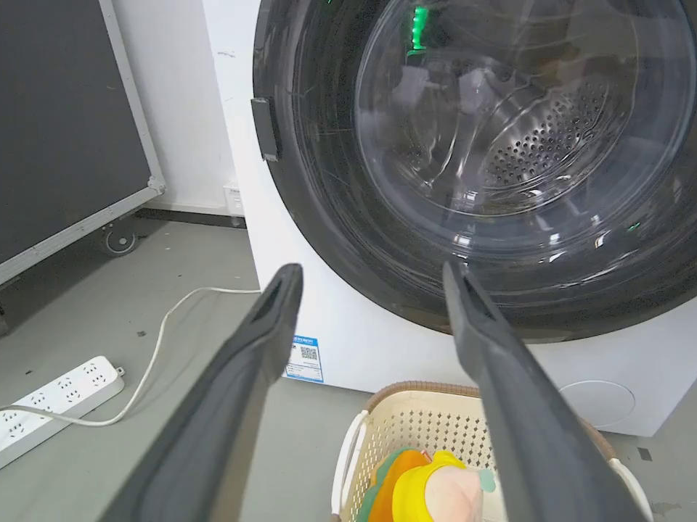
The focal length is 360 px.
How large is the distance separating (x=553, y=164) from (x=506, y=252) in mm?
110

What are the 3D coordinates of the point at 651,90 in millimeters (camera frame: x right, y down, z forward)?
(279, -158, 290)

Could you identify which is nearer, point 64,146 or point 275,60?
point 275,60

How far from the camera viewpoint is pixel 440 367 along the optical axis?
0.516 meters

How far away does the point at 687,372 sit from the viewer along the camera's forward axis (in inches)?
15.90

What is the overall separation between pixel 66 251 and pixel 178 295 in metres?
0.515

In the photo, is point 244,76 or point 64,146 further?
point 64,146

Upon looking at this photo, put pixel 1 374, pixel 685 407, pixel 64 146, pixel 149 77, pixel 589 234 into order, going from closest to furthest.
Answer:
pixel 589 234
pixel 685 407
pixel 1 374
pixel 64 146
pixel 149 77

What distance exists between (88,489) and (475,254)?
0.650m

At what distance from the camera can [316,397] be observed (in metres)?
0.638

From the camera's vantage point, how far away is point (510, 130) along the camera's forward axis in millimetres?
355

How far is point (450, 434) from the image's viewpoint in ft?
1.587

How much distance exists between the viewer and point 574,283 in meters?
0.347

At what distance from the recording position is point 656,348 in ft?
1.306

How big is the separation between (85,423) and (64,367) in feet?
0.592

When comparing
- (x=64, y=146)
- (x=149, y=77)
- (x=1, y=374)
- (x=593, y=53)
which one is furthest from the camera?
(x=149, y=77)

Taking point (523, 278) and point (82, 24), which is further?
point (82, 24)

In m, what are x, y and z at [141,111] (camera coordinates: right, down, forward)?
(-0.586, -0.424, 1.026)

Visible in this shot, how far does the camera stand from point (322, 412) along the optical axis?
0.613 m

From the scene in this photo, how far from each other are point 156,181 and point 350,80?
0.967m

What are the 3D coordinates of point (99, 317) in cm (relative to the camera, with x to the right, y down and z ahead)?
(-58.9, 13.5, 88.0)

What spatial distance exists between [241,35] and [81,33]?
79.0cm

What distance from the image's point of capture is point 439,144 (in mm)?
385
